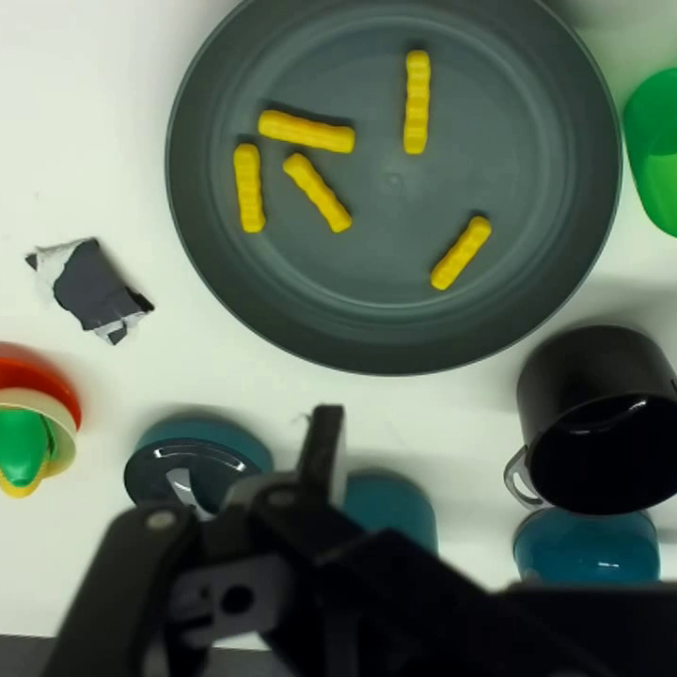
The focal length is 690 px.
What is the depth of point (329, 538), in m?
0.10
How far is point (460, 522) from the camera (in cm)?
60.9
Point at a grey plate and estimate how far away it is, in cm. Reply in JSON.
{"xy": [331, 292], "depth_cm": 45.7}
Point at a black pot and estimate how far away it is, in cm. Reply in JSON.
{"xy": [620, 419], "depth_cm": 49.7}
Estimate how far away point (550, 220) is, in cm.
42.0
